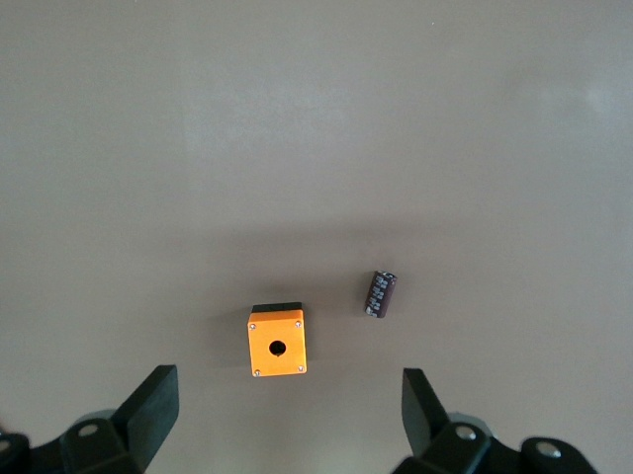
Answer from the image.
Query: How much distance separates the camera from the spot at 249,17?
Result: Around 474 millimetres.
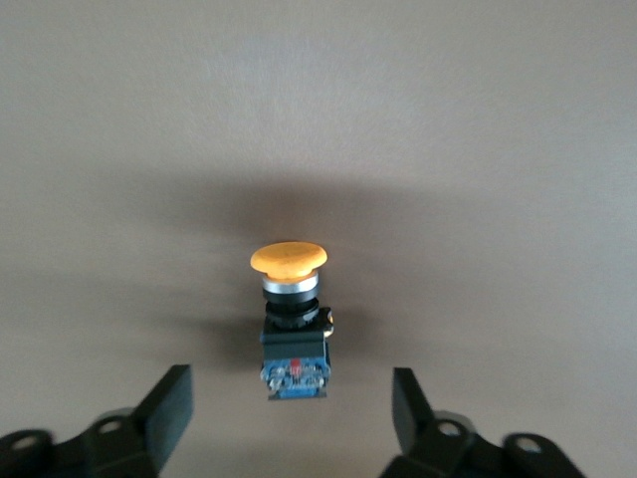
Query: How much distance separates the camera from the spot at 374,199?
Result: Around 210 millimetres.
